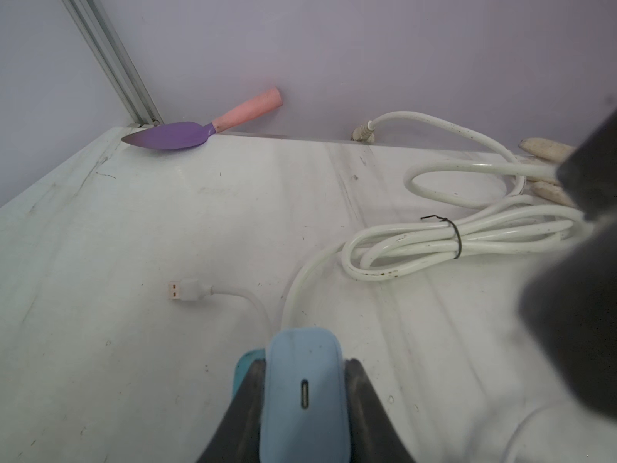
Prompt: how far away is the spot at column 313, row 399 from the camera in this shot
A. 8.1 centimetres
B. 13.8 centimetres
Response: A. 8.1 centimetres

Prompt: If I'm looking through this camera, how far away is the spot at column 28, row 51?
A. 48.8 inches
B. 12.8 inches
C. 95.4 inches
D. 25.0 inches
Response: B. 12.8 inches

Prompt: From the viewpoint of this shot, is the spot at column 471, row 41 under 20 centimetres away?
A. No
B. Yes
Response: A. No

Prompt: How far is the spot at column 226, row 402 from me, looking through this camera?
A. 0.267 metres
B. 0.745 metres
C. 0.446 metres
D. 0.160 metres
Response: D. 0.160 metres

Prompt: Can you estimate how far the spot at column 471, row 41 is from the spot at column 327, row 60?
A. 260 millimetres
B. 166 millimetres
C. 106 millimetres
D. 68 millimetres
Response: B. 166 millimetres

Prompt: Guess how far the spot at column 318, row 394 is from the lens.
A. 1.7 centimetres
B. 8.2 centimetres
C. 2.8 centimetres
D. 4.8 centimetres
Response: B. 8.2 centimetres

